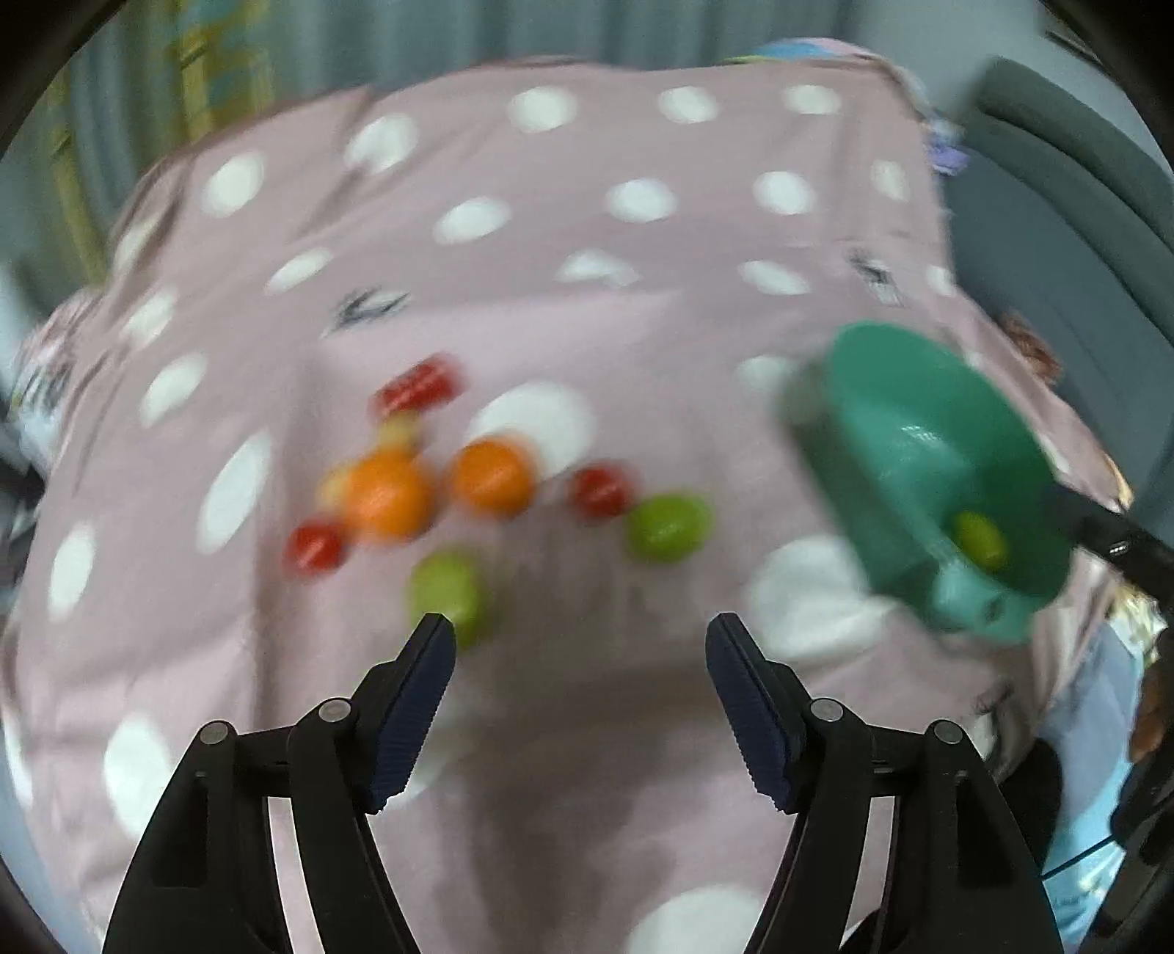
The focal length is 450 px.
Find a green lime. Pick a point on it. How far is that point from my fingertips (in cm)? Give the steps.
Where the fingertips would meet: at (582, 618), depth ≈ 13.1 cm
Green lime: at (670, 528), depth ≈ 19.7 cm
Ahead = object depth − fingertip depth = 19.7 − 13.1 = 6.6 cm
Right of the fingertips ≈ 3.9 cm
Down from the fingertips ≈ -2.3 cm
Straight-line distance = √(ahead² + right² + down²) = √(6.6² + 3.9² + (-2.3)²) = 8.0 cm
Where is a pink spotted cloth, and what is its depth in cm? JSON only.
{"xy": [629, 249], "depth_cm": 39.4}
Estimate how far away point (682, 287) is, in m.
0.361
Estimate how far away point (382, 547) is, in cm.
21.3
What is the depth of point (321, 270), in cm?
36.8
